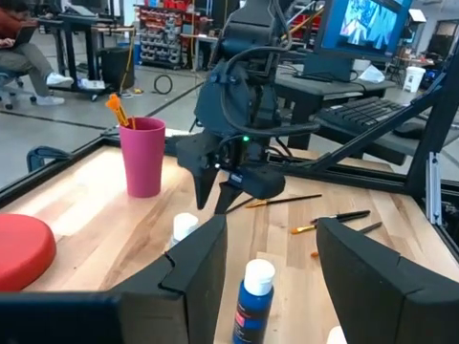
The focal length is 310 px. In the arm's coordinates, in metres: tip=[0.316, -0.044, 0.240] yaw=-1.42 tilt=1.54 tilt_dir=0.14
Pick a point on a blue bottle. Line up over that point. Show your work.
Blue bottle: pixel (253, 301)
Going straight down, the gripper lands: below the picture
Error right in the picture ~ 0.024 m
Error up in the picture ~ 0.127 m
Picture right, in the arm's axes = (cos(yaw), sin(yaw)) = (cos(-1.42), sin(-1.42)) = (0.150, -0.989)
Picture up, in the arm's axes = (-sin(yaw), cos(yaw)) = (0.989, 0.150)
Move = error right * picture right + error up * picture up = 0.024 * (0.150, -0.989) + 0.127 * (0.989, 0.150) = (0.129, -0.005) m
Target = tip + move = (0.316, -0.044) + (0.129, -0.005) = (0.445, -0.049) m
Length of the move = sqrt(0.129**2 + (-0.005)**2) = 0.129 m
Lined up already (within 0.02 m)? 0.129 >= 0.02, so no
